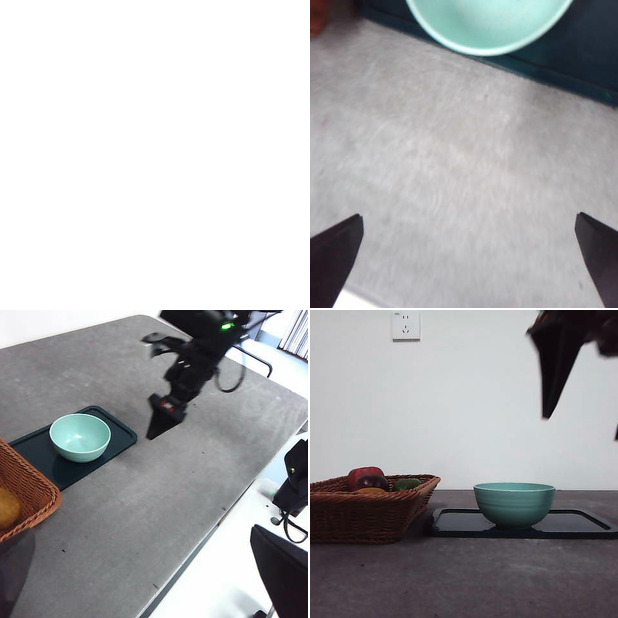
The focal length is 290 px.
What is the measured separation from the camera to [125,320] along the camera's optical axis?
1149mm

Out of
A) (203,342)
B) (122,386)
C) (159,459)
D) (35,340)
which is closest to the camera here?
(203,342)

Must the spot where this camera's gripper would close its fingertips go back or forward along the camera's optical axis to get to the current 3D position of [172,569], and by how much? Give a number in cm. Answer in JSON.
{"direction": "forward", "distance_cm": 36.5}

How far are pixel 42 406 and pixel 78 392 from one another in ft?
0.373

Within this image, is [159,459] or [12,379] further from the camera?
[12,379]

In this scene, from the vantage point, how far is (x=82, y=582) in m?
0.444

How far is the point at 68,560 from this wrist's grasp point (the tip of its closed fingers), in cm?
38.6

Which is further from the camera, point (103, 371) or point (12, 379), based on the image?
point (103, 371)

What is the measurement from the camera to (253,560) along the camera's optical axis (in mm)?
537

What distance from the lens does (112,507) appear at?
54.8cm

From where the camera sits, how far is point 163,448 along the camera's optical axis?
69.2 cm

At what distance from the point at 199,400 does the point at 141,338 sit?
391 mm

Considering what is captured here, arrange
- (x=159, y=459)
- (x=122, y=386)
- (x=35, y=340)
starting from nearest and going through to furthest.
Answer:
(x=159, y=459)
(x=122, y=386)
(x=35, y=340)

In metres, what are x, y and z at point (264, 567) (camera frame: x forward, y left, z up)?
(0.110, -0.041, -0.038)

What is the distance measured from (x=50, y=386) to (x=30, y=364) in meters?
0.118

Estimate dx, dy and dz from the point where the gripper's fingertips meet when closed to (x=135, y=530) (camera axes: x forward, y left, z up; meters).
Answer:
(0.402, 0.030, -0.089)

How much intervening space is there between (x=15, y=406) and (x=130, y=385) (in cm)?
32.0

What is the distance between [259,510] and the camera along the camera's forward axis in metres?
0.616

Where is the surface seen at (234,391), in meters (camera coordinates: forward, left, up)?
(0.943, -0.257, 0.233)

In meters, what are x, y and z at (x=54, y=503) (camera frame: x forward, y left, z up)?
(0.457, 0.158, -0.062)

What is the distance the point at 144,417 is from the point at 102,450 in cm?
21.8

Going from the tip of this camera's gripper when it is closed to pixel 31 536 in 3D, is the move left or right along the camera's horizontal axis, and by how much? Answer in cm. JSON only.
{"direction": "left", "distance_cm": 4.7}

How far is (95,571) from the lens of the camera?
460mm

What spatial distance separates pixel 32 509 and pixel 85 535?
10.3 cm

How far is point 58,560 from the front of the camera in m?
0.459

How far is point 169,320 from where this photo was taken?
17.21 inches

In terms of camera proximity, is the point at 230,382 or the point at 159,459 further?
the point at 230,382
